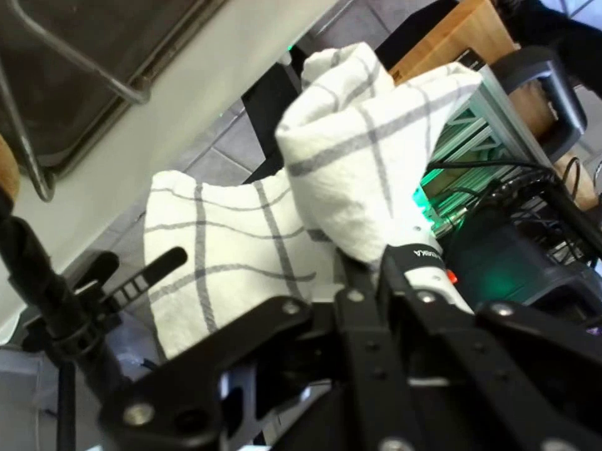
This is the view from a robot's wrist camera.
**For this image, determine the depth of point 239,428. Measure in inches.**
Looks like 3.9 in.

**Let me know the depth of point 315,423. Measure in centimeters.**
Close to 8.4 cm.

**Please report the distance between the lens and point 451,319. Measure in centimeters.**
11.4 cm.

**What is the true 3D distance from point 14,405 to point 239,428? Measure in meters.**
approx 2.691 m

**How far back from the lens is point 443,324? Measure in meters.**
About 0.110 m from the camera.

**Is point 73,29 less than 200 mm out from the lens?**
no

